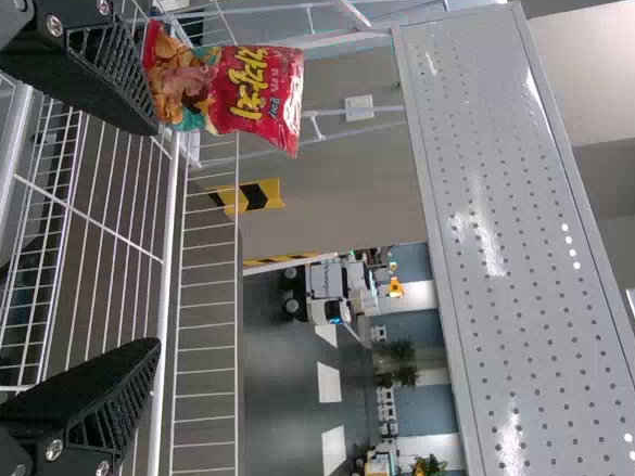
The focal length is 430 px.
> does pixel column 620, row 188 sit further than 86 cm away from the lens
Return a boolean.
True
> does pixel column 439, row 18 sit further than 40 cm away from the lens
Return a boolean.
True
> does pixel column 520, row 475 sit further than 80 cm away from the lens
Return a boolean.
False
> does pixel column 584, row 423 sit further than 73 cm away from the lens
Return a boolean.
False
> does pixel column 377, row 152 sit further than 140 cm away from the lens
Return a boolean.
True
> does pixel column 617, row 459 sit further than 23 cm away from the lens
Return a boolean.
True
